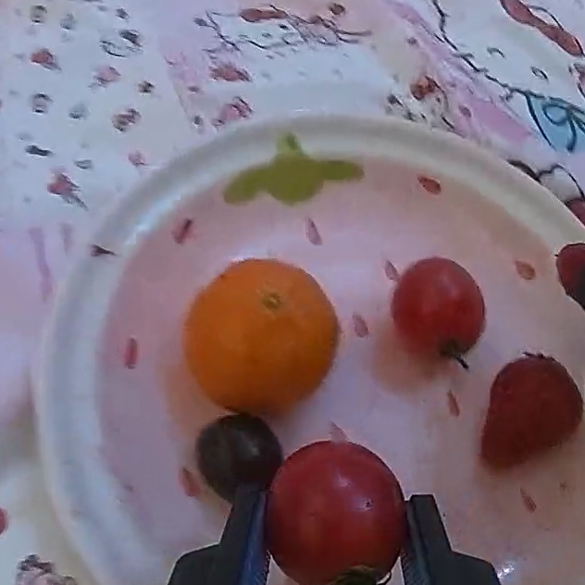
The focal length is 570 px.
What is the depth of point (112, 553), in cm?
12.0
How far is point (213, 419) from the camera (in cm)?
16.0
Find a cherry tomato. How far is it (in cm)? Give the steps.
Pixel: (436, 304)
Edges: (438, 256), (438, 357)
Apparent span = 357 − 256 = 101 px
Physical span ≈ 3.1 cm
Depth = focal length × physical span / apparent span = 570 × 3.1 / 101 = 17.5 cm
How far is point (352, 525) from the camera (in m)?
0.106
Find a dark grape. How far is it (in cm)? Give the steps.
Pixel: (235, 454)
Edges: (200, 474), (276, 436)
Apparent span = √((276 − 200)² + (474 − 436)²) = 85 px
Physical span ≈ 2.3 cm
Depth = focal length × physical span / apparent span = 570 × 2.3 / 85 = 15.4 cm
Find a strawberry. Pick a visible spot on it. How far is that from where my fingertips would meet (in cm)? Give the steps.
Where the fingertips would meet: pixel (331, 513), depth ≈ 13.1 cm
Strawberry: pixel (530, 411), depth ≈ 16.6 cm
Forward = object depth − fingertip depth = 16.6 − 13.1 = 3.5 cm
Right of the fingertips ≈ 6.1 cm
Down from the fingertips ≈ -2.1 cm
Distance = √(forward² + right² + down²) = √(3.5² + 6.1² + (-2.1)²) = 7.3 cm
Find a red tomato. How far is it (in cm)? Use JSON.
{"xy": [337, 515], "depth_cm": 10.6}
